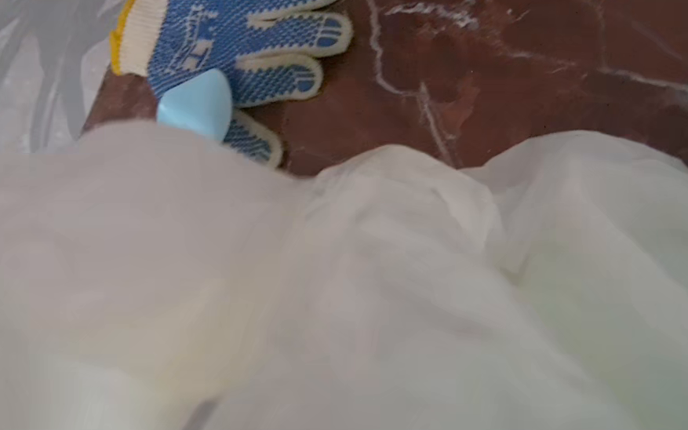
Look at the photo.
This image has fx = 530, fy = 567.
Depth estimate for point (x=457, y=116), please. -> Roughly 257 mm from the viewpoint.
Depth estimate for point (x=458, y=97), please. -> Roughly 258 mm from the viewpoint.
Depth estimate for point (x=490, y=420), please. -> Roughly 145 mm from the viewpoint.
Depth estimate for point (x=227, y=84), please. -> Roughly 312 mm from the viewpoint.
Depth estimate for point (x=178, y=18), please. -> Roughly 375 mm from the viewpoint.
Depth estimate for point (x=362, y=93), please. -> Roughly 290 mm from the viewpoint.
